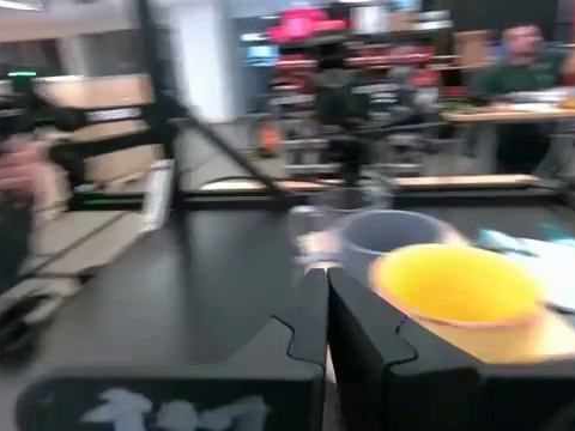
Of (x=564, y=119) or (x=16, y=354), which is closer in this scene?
(x=16, y=354)

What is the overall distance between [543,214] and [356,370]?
68.5 centimetres

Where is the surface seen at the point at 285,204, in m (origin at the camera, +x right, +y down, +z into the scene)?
(-0.004, -0.022, 0.753)

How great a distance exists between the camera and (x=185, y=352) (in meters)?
0.388

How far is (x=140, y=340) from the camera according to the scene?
410mm

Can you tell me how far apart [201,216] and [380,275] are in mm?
586

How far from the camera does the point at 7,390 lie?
35.3 cm

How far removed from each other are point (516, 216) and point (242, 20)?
14.791 feet

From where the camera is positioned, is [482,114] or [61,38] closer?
[482,114]

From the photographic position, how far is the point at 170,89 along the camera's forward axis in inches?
27.96

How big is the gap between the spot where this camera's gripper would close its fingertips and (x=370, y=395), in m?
0.045

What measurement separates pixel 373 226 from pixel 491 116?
2122 millimetres

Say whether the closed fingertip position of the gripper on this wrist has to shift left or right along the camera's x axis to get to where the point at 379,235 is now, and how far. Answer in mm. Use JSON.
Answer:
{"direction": "right", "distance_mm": 69}

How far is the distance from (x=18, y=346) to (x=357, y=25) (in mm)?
2342

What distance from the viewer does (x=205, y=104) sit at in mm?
4654

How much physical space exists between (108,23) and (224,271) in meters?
4.544

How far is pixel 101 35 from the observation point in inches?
161.85

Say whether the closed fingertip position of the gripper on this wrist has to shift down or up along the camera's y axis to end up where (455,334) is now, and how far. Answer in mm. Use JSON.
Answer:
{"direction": "down", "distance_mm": 34}

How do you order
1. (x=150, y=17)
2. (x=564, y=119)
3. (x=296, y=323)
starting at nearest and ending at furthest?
(x=296, y=323), (x=150, y=17), (x=564, y=119)

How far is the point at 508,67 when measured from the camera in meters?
2.429

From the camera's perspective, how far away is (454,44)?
11.398 ft

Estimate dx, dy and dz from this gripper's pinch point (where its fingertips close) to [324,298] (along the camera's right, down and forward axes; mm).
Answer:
(-2, -2, -26)

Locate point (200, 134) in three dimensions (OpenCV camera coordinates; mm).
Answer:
(-164, -152, 735)

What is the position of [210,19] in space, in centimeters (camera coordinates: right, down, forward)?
(-87.2, -220.9, 439.2)

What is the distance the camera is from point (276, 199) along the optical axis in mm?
758

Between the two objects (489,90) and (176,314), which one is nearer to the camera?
(176,314)

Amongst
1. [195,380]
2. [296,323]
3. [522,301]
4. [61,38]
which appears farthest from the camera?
[61,38]
